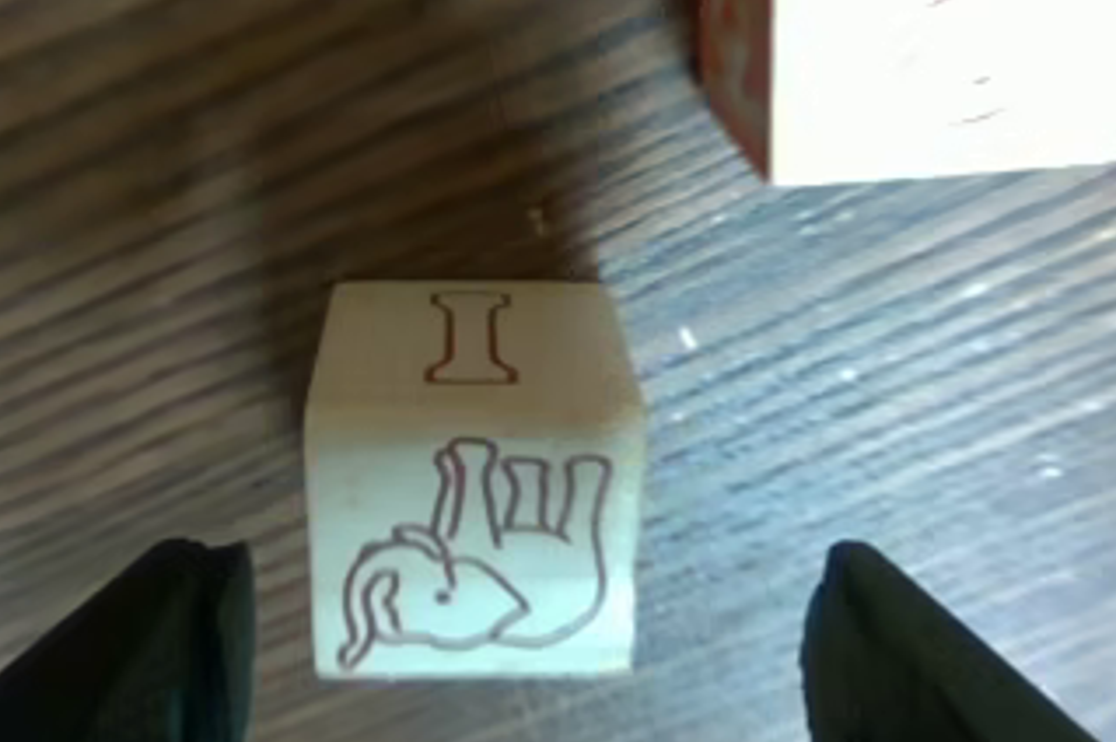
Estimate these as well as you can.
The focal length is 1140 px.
the cube located at (474,393) how wide
I need it in inches. Just the number.
1.2

How far away does the cube located at (474,393) sit from the point where this was shot, in inches? Just the number.
4.1

